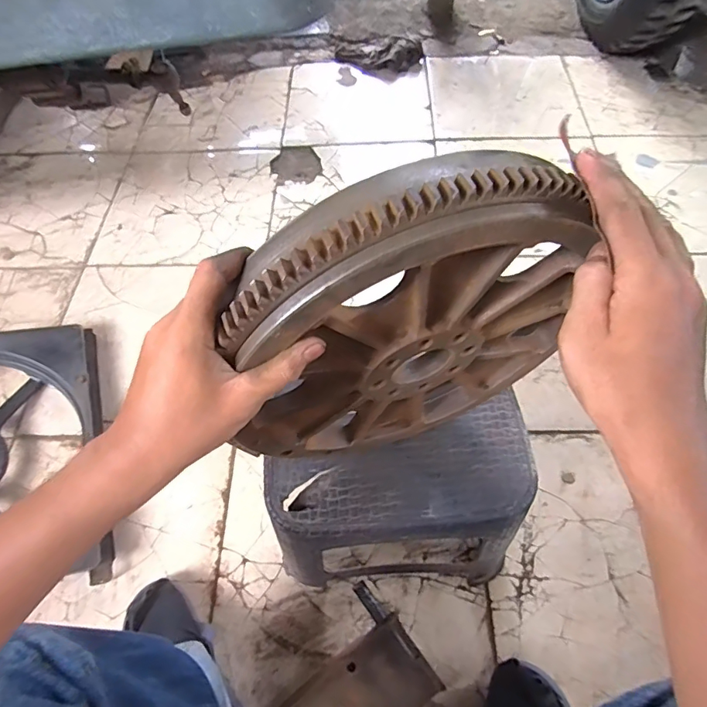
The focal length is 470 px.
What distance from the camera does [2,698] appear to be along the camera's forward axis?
27.0 cm

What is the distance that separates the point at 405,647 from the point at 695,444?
529 millimetres

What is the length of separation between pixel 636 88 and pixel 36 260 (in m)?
1.613

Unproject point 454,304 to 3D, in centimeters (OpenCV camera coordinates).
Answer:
(6.8, -3.3, 31.6)

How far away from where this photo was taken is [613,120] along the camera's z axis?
123.5cm

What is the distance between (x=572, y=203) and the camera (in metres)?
0.259

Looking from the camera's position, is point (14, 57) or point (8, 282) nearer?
point (14, 57)

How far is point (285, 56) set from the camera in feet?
4.872

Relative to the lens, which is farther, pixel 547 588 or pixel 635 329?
pixel 547 588

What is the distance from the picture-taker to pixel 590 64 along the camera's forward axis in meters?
1.349

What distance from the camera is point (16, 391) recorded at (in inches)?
35.53

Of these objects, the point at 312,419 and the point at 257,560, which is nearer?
the point at 312,419

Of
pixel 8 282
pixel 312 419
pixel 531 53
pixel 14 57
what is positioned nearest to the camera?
pixel 312 419

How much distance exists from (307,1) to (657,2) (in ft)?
3.487

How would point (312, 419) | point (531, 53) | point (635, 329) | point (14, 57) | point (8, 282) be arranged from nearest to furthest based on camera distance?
1. point (635, 329)
2. point (312, 419)
3. point (14, 57)
4. point (8, 282)
5. point (531, 53)

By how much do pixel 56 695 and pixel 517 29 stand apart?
1.860 metres

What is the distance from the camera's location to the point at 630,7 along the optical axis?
1181mm

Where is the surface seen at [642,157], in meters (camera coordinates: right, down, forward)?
(0.711, -0.483, 1.159)

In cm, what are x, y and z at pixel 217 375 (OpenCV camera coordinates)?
(-7.5, 1.2, 26.2)

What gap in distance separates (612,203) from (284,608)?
67.7 cm

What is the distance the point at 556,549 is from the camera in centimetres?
71.6

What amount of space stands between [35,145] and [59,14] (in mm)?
998

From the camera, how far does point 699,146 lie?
1.159m
